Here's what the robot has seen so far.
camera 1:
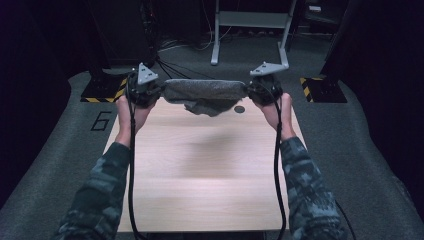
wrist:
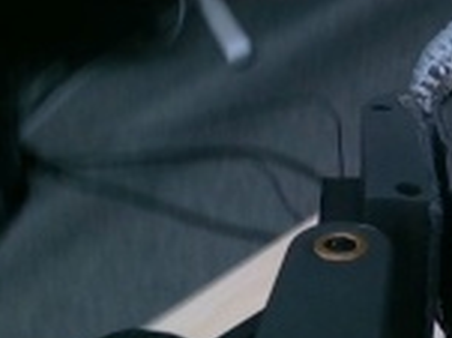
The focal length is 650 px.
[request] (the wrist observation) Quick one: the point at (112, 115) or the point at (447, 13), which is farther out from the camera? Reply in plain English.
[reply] The point at (112, 115) is deeper.
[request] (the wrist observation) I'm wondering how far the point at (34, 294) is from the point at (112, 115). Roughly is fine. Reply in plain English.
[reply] About 2 ft apart.
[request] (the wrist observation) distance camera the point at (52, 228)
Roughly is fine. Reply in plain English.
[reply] The camera is 5 ft from the point at (52, 228).
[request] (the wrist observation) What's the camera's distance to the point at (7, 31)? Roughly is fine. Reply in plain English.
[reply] Approximately 6 ft.
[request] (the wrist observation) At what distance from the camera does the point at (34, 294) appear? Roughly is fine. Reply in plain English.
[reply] 5 ft.
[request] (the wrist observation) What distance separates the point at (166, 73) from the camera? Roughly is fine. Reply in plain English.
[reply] I'd estimate 6 ft.
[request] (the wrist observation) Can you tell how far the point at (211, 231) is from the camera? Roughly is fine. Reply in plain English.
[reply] About 5 ft.
